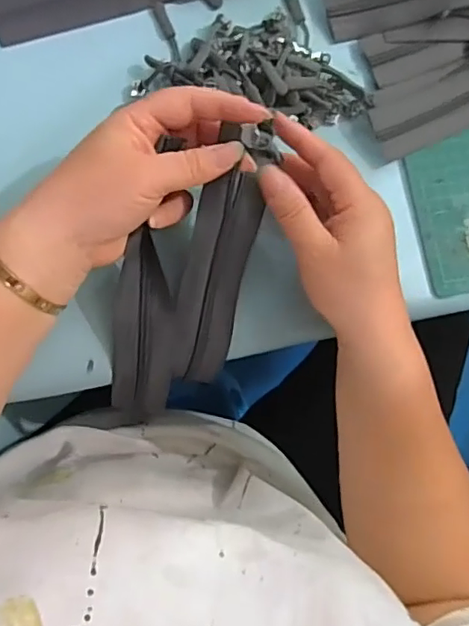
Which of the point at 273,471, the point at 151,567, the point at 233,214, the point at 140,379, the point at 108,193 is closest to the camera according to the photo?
the point at 151,567

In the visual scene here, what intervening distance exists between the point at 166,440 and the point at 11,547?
0.229 meters

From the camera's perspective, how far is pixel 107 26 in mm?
391

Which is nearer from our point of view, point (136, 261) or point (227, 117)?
point (227, 117)

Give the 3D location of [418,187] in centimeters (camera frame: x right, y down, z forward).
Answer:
(13.3, -9.1, 40.6)

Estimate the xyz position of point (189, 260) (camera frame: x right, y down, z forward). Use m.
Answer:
(-0.028, -0.033, 0.354)

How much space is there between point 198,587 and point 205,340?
0.530ft

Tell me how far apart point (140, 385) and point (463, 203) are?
26.5 centimetres

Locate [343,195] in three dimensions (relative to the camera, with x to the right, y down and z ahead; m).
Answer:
(0.064, -0.068, 0.327)

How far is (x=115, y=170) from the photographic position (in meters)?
0.304

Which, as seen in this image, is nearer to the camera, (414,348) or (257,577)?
(257,577)

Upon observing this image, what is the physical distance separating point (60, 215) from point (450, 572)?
1.011 feet

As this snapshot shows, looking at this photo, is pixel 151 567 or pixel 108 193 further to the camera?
pixel 108 193

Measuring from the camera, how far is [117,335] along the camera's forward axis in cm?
36.6

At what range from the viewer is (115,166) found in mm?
304

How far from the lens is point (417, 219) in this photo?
404 millimetres

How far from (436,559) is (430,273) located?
0.188 m

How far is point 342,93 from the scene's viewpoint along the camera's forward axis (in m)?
0.396

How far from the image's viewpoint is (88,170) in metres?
0.304

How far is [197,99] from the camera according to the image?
312 mm

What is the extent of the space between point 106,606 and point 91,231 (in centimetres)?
18.3

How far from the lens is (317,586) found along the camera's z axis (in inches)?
10.46

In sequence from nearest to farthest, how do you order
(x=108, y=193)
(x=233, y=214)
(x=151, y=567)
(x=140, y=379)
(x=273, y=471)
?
(x=151, y=567) < (x=108, y=193) < (x=233, y=214) < (x=140, y=379) < (x=273, y=471)
